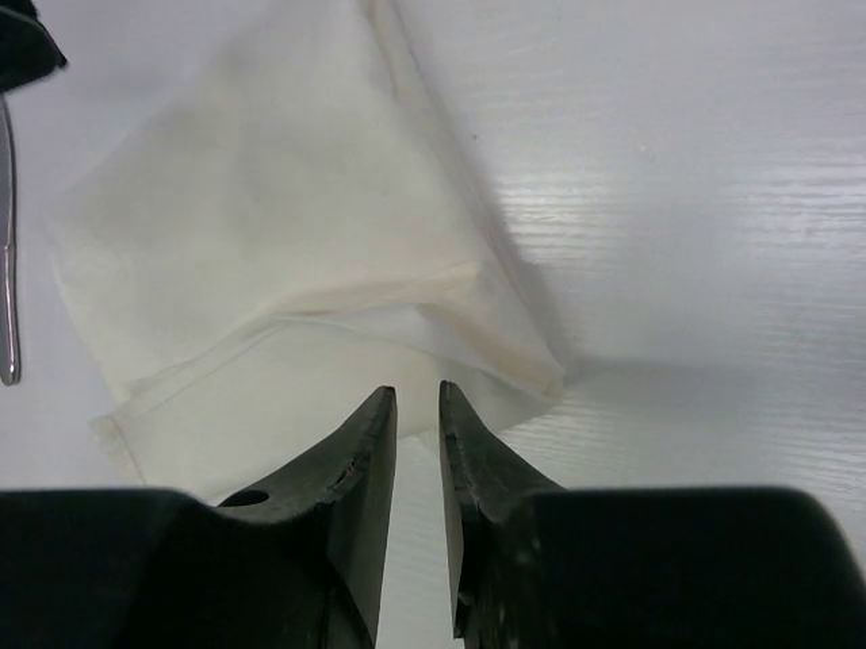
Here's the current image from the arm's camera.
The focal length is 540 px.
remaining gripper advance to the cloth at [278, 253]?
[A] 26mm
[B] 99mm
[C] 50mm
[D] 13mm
[B] 99mm
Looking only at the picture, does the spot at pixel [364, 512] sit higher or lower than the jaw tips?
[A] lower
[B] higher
[A] lower
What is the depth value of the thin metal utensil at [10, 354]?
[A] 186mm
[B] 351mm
[B] 351mm
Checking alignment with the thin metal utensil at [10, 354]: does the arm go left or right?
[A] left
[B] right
[A] left
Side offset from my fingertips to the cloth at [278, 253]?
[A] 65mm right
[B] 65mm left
[B] 65mm left
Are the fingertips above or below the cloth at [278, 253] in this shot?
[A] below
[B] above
[A] below
